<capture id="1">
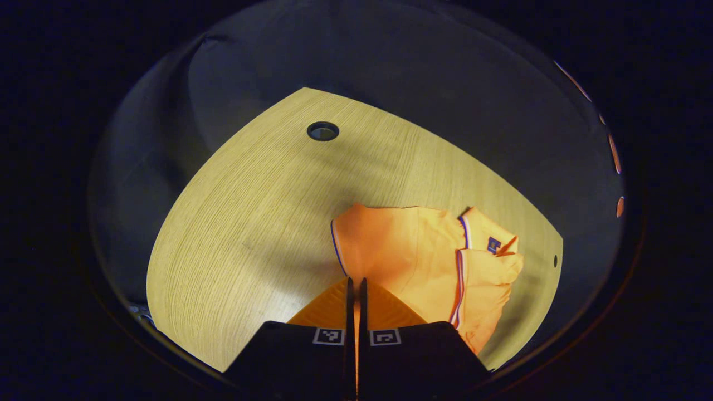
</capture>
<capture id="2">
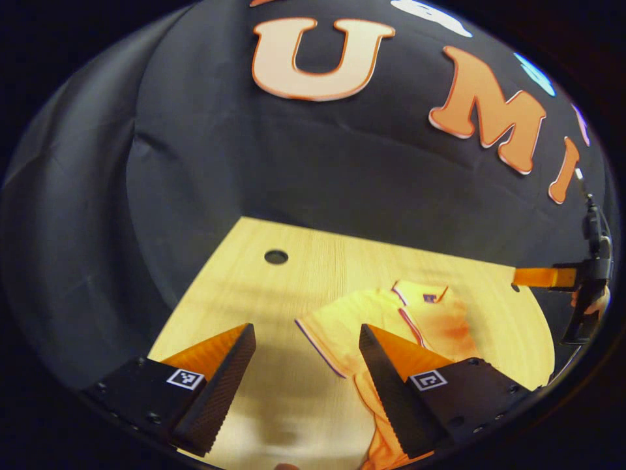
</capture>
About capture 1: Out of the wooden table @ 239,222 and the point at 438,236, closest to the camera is the wooden table @ 239,222.
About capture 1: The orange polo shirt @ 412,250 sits 21.4 cm from the camera.
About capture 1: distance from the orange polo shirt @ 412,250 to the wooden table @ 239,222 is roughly 22.4 cm
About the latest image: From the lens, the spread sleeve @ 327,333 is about 30.1 cm away.
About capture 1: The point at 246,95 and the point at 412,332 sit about 54.5 cm from each other.
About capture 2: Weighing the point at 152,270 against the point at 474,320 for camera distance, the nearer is the point at 474,320.
